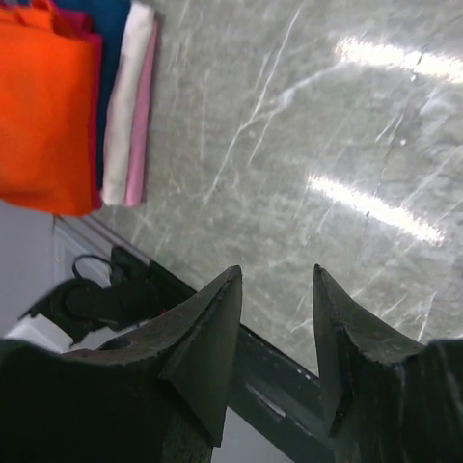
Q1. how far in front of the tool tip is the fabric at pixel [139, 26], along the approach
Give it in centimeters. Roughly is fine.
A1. 36 centimeters

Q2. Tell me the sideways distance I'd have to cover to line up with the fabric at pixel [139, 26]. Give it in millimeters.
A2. 167 millimeters left

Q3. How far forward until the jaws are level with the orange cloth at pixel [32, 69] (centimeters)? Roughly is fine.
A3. 32 centimeters

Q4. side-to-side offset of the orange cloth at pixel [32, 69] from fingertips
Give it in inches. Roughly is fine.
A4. 11 inches left

